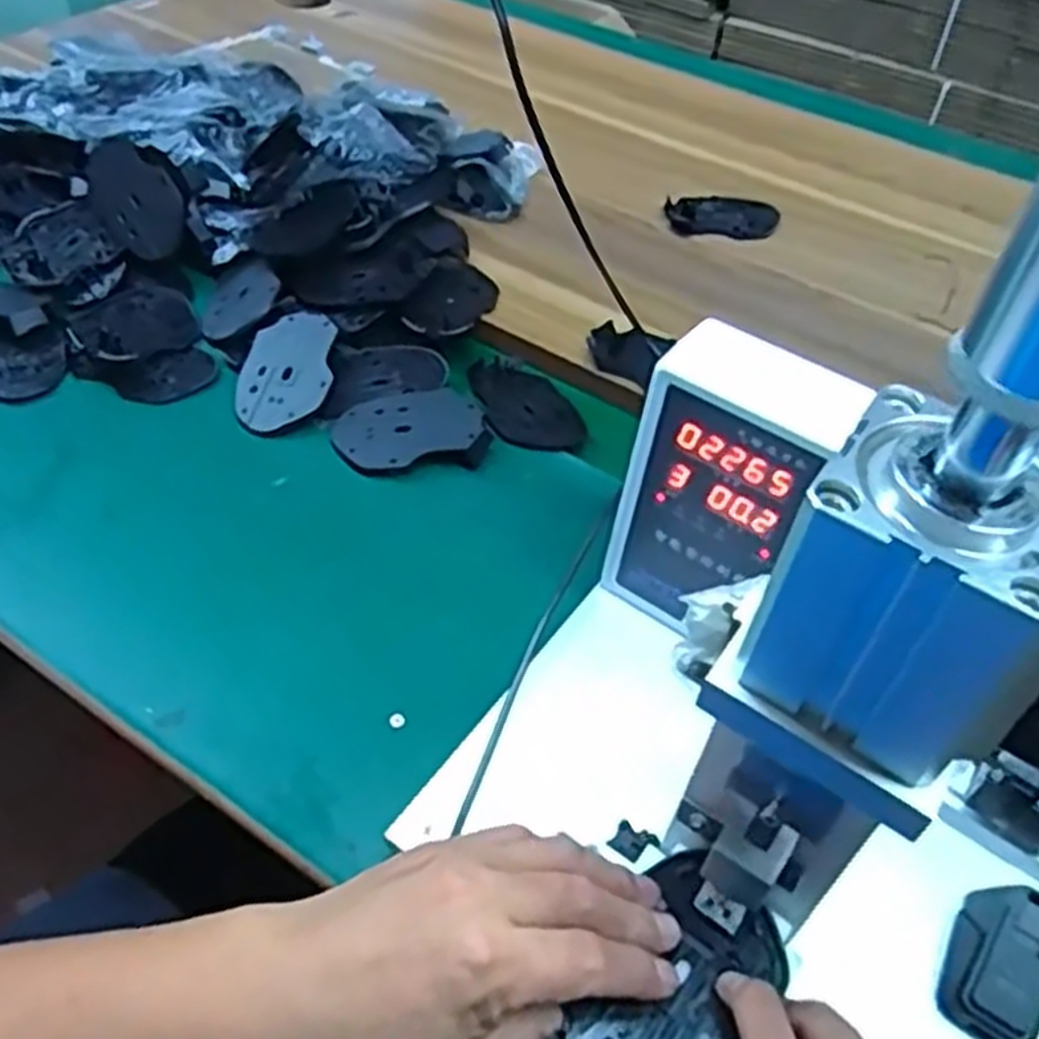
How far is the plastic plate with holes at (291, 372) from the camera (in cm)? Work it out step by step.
Endpoints: (314, 313), (262, 435)
Actual size ≈ 10.2 cm
Size in the image = sqrt((314 - 262)^2 + (435 - 313)^2) = 133 px
Focal length ≈ 970 px
Depth = focal length * actual size / size in the image = 970 * 10.2 / 133 = 74.4 cm
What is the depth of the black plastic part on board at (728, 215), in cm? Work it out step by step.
Endpoints: (663, 213), (779, 222)
Actual size ≈ 11.6 cm
Size in the image = sqrt((779 - 663)^2 + (222 - 213)^2) = 116 px
Depth = focal length * actual size / size in the image = 970 * 11.6 / 116 = 97.0 cm
